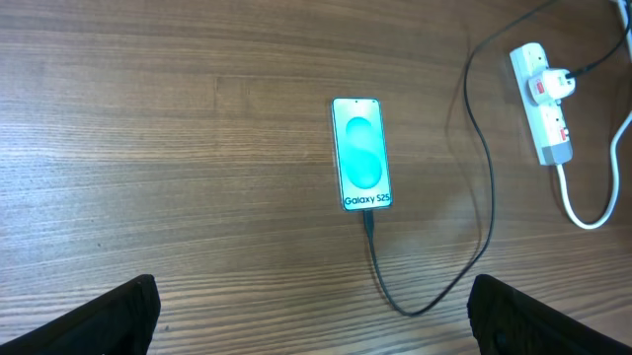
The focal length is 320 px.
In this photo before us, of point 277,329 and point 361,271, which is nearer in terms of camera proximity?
point 277,329

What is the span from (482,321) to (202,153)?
0.323m

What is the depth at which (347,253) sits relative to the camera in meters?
0.397

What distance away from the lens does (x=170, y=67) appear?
0.354 metres

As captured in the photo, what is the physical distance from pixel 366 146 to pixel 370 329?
23.0 centimetres

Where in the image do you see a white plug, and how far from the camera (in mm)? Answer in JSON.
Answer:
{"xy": [553, 84], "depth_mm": 489}

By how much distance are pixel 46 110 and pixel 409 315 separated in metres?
0.468

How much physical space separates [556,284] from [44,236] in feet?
2.267

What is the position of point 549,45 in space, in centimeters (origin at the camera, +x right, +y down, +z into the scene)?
(43.6, -24.8, 59.2)

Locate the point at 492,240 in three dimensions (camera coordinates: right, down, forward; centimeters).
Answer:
(26.5, 9.3, 48.0)

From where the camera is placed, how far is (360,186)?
1.334 ft

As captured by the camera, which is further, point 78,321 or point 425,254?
point 425,254

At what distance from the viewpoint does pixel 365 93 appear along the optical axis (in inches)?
17.23

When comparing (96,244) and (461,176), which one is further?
(461,176)

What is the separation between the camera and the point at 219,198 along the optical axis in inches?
13.93

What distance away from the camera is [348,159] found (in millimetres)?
406

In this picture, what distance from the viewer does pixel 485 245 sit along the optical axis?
0.474 metres

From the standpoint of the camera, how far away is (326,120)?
41.1 cm
